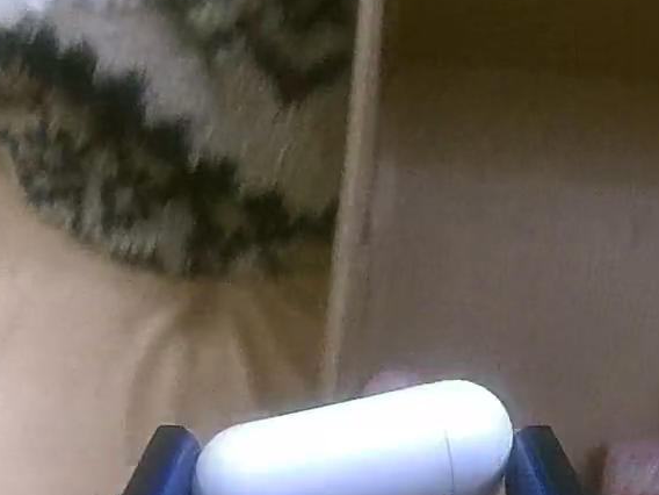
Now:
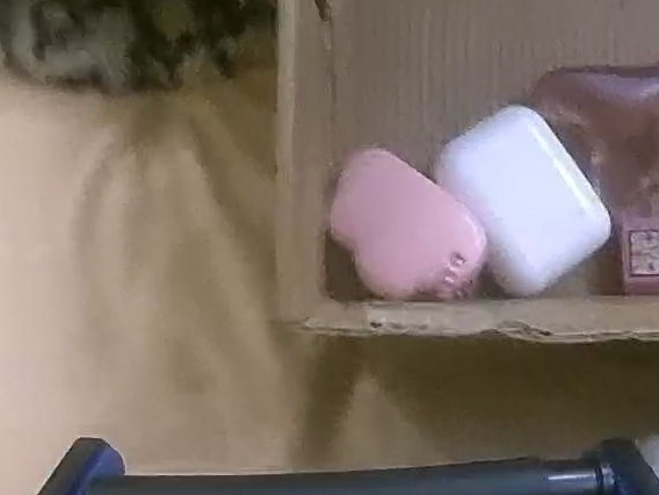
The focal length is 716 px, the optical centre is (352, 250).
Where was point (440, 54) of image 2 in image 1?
[465, 282]
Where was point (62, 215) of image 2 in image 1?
[115, 383]
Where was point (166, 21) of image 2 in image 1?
[223, 216]
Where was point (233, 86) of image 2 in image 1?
[278, 287]
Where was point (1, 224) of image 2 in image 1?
[59, 381]
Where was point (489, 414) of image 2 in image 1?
out of view
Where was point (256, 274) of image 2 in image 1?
hidden
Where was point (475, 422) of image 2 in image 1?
out of view
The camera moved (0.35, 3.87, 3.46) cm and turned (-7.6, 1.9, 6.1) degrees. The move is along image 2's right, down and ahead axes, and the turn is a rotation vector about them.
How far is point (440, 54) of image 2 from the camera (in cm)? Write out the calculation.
In image 1: (465, 282)
Lens distortion: too large to triangulate
Depth ~ 23.5 cm
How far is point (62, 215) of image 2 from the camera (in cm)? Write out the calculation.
In image 1: (115, 383)
Lens distortion: too large to triangulate
Depth ~ 23.4 cm
